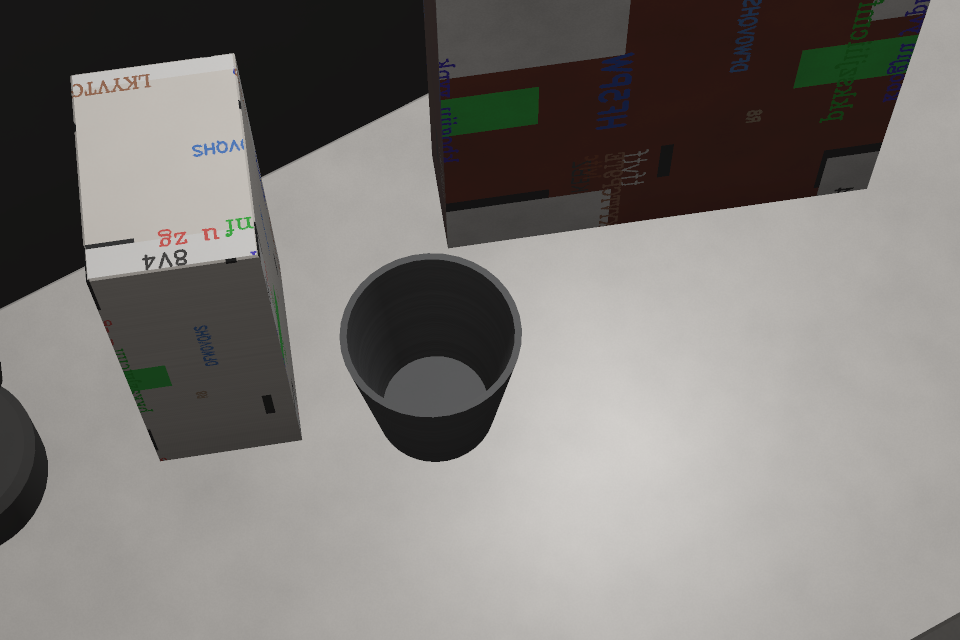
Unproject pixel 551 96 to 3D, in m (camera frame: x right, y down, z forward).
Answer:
(0.030, -0.094, 0.813)

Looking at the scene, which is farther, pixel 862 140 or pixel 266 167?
pixel 266 167

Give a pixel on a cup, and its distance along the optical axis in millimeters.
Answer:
(431,352), 886 millimeters

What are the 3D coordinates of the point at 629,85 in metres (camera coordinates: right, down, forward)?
(0.063, -0.099, 0.815)

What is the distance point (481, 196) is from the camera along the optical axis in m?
0.879

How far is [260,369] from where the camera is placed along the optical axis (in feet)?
2.633

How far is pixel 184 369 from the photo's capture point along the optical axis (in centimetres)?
79.1

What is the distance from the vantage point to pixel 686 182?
2.942 ft

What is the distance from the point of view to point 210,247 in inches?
28.30

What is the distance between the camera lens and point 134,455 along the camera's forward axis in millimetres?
872

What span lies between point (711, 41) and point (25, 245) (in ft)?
1.382

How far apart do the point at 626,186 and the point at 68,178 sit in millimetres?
304

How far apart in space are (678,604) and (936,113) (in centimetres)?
28.6

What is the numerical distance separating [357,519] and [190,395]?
3.88 inches

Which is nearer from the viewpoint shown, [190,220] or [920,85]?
[190,220]

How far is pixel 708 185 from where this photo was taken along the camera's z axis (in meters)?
0.903

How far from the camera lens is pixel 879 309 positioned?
902 mm

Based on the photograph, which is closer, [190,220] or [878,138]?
[190,220]
